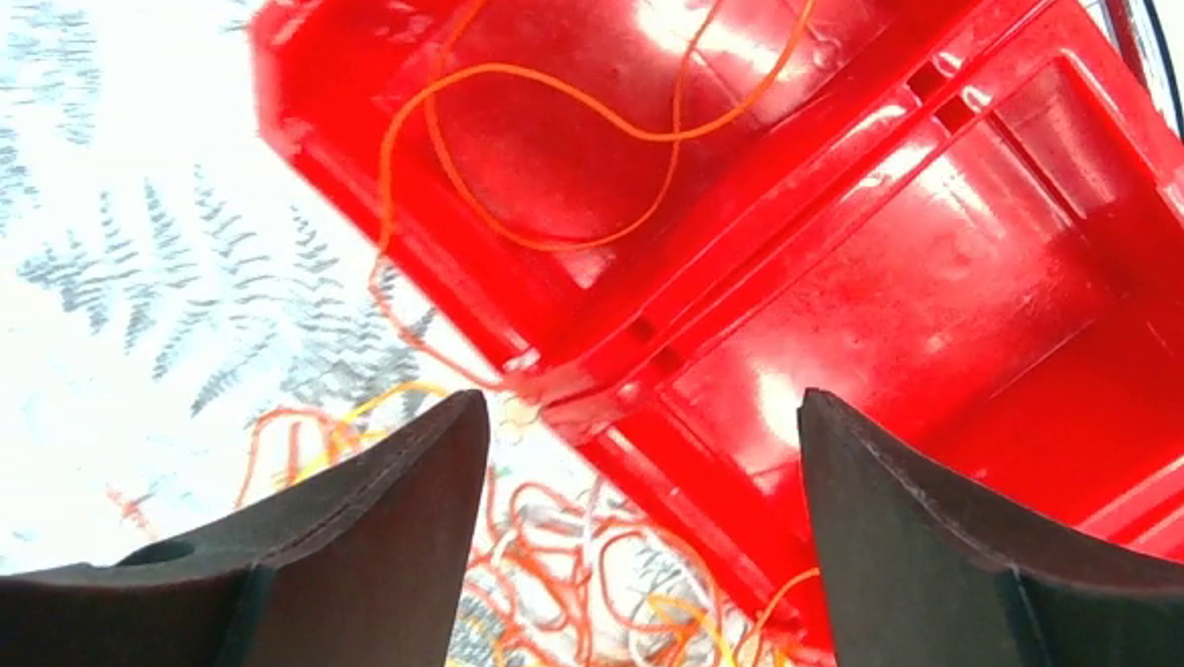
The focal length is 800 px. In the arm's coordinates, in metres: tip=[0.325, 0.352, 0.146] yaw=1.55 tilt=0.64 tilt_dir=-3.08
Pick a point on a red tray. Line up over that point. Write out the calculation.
Red tray: pixel (953, 230)
Going straight down, the gripper lands at: (657, 337)
Error right in the picture ≈ 0.095 m
Error up in the picture ≈ 0.017 m
Picture right, in the arm's axes = (cos(yaw), sin(yaw)) = (cos(1.55), sin(1.55)) = (0.021, 1.000)
Picture up, in the arm's axes = (-sin(yaw), cos(yaw)) = (-1.000, 0.021)
Move = error right × picture right + error up × picture up = 0.095 × (0.021, 1.000) + 0.017 × (-1.000, 0.021) = (-0.015, 0.095) m
New position = tip + move = (0.325, 0.352) + (-0.015, 0.095) = (0.310, 0.447) m
Distance to move = √((-0.015)² + 0.095²) = 0.096 m
Lined up to begin with (within 0.02 m)? 0.096 ≥ 0.02, so no
